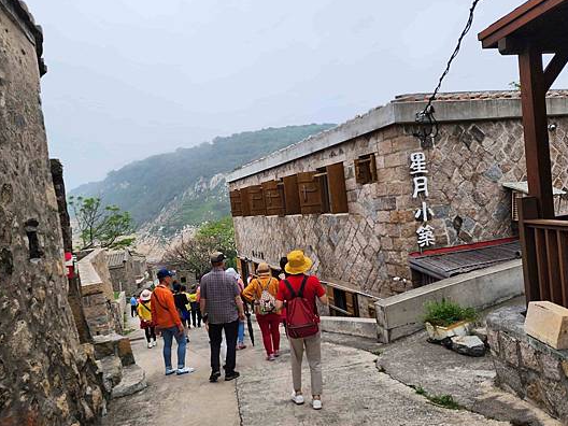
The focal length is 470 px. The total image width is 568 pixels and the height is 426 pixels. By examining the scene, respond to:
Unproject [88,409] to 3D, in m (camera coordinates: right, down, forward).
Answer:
(-1.69, 1.70, 4.04)

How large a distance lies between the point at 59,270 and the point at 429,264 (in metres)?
5.42

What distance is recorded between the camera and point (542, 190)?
158 inches

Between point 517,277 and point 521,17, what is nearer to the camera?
point 521,17

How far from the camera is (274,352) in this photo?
6.19 m

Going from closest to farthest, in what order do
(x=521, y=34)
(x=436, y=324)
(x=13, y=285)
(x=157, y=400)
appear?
(x=13, y=285), (x=521, y=34), (x=157, y=400), (x=436, y=324)

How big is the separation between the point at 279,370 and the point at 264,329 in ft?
2.38

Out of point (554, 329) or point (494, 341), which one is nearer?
point (554, 329)

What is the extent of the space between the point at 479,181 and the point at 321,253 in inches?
160

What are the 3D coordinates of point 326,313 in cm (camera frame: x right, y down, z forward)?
(102, 242, 1124)

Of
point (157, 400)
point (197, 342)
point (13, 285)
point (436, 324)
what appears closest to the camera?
point (13, 285)

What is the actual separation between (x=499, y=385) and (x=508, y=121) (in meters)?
5.83

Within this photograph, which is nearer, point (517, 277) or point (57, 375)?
point (57, 375)

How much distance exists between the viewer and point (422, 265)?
7547 millimetres

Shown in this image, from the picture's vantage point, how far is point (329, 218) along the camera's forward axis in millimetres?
10443

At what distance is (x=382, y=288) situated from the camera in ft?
28.4

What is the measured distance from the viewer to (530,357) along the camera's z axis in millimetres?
3603

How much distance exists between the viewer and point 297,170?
39.1 feet

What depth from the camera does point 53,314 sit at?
389cm

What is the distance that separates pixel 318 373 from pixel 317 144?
7100mm

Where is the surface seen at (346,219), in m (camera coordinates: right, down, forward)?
(1.30, 0.14, 9.65)

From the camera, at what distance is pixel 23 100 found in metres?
4.16

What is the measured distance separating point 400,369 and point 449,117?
4.66 m
